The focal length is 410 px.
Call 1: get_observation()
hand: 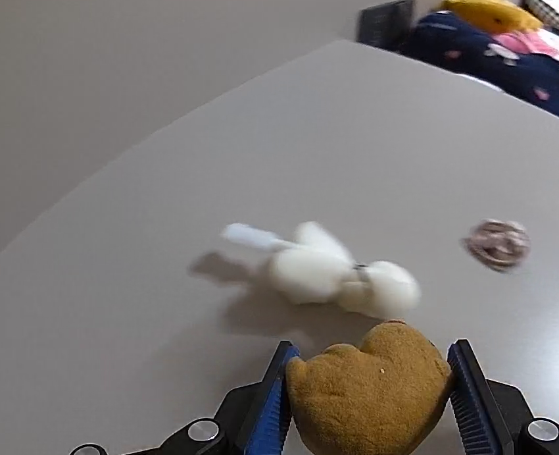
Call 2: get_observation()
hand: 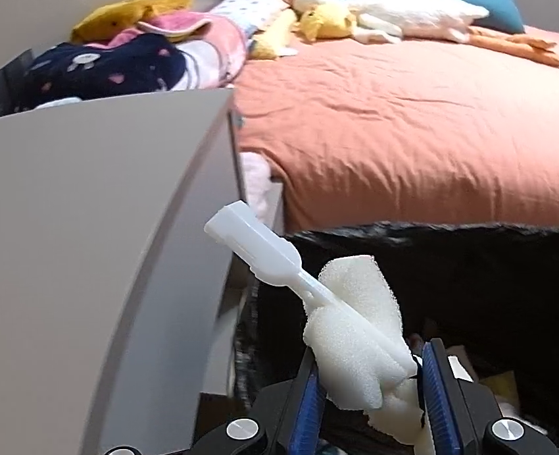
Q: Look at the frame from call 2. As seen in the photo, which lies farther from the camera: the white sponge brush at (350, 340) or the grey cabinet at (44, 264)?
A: the grey cabinet
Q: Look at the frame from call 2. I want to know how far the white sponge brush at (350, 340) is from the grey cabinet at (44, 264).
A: approx. 240 millimeters
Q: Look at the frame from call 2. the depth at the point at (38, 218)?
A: approx. 294 millimeters
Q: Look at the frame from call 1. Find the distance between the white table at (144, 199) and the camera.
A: approx. 302 millimeters
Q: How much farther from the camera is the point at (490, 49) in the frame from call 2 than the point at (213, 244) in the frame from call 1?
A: 1053 millimeters
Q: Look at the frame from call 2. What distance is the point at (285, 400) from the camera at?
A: approx. 91 millimeters
